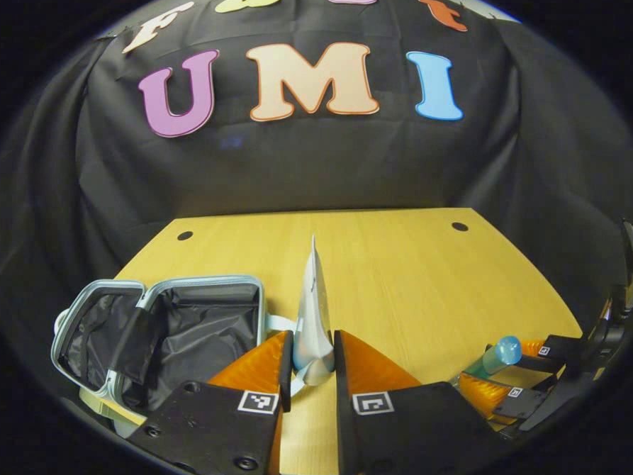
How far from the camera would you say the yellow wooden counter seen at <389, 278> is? About 0.432 metres.
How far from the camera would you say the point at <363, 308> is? About 0.368 metres.
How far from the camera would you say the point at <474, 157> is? About 0.560 metres.
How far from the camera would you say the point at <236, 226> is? About 0.651 metres.
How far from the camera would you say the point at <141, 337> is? About 0.242 metres.
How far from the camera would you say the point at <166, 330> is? About 0.303 metres.
